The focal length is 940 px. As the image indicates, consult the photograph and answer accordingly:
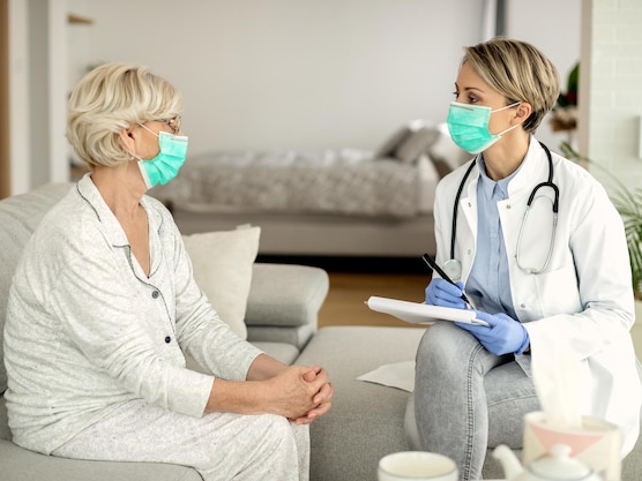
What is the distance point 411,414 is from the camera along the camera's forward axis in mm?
2152

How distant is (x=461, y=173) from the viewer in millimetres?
2358

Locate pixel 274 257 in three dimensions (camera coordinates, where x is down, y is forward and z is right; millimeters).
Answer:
(127, 6882, -342)

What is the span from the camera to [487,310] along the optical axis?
227 cm

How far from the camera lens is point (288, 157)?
738 cm

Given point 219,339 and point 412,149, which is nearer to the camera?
point 219,339

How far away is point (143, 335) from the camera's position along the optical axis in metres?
1.81

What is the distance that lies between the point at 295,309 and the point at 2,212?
0.92 m

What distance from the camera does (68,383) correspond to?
183cm

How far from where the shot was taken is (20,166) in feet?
21.9

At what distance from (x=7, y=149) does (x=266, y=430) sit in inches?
203

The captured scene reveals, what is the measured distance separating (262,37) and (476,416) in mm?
8063

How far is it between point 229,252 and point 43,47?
180 inches

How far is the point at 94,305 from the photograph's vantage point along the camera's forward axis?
1769mm

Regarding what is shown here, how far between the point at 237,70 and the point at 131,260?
7994 millimetres

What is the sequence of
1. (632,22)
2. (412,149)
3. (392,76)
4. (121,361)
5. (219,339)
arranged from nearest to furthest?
(121,361) < (219,339) < (632,22) < (412,149) < (392,76)

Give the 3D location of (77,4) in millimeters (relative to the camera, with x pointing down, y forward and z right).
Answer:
(-2366, 9374, -2430)

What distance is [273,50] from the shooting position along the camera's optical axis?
31.4 ft

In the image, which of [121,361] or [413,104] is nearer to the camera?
[121,361]

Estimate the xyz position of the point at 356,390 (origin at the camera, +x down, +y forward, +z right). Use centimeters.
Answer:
(38, 238, 9)

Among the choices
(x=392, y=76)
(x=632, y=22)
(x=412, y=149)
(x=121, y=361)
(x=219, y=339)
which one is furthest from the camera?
(x=392, y=76)

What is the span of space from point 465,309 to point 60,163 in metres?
5.50

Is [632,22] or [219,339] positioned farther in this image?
[632,22]
